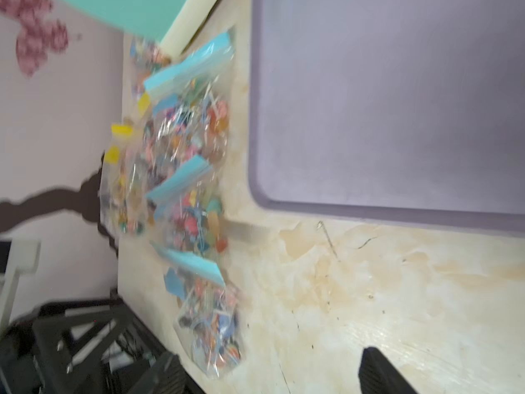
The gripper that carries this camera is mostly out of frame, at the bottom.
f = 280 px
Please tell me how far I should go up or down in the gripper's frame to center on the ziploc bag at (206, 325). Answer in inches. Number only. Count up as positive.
-7.2
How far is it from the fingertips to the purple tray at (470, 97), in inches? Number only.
6.8
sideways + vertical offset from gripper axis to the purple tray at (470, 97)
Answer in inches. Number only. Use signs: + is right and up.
[4.5, 2.7]
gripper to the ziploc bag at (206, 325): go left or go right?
left
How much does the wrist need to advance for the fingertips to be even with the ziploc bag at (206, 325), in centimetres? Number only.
18.3
